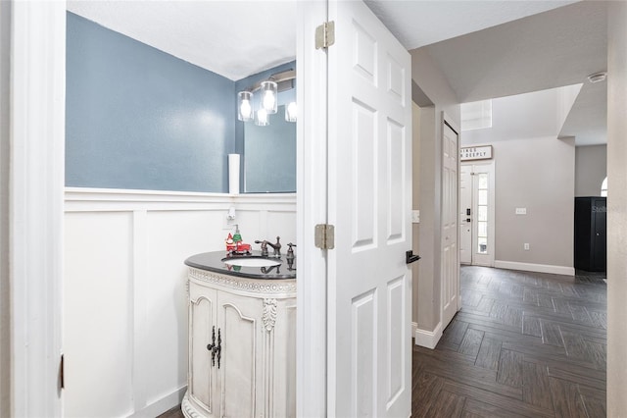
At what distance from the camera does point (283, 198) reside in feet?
7.23

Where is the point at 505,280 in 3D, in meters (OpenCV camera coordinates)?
(3.13, 1.16, 5.15)

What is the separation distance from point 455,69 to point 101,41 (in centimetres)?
273

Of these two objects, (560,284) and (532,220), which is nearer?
(560,284)

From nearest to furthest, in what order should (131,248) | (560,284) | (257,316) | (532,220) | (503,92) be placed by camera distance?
(257,316) → (131,248) → (503,92) → (560,284) → (532,220)

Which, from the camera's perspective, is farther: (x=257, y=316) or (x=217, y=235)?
(x=217, y=235)

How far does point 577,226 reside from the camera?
18.9 feet

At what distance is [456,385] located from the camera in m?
2.23

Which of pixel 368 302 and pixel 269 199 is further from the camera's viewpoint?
pixel 269 199

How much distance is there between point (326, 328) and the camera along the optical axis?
4.01 feet

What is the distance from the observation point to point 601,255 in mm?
5520

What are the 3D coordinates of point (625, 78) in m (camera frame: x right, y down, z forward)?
(1.09, -0.46, 1.10)

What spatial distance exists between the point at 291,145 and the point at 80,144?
1.24 m

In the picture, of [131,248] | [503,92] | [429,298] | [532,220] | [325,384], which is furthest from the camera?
[532,220]

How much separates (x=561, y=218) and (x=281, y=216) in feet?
18.6

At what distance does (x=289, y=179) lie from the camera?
2.23 meters

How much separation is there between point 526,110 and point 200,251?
632 centimetres

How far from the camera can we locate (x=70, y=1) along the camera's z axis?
5.16 feet

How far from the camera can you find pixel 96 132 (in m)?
1.75

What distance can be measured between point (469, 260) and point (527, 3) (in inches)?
232

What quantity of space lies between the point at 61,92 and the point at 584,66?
3730 mm

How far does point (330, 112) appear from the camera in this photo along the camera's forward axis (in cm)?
118

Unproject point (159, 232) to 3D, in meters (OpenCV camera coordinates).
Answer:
(-0.98, 0.15, 2.00)
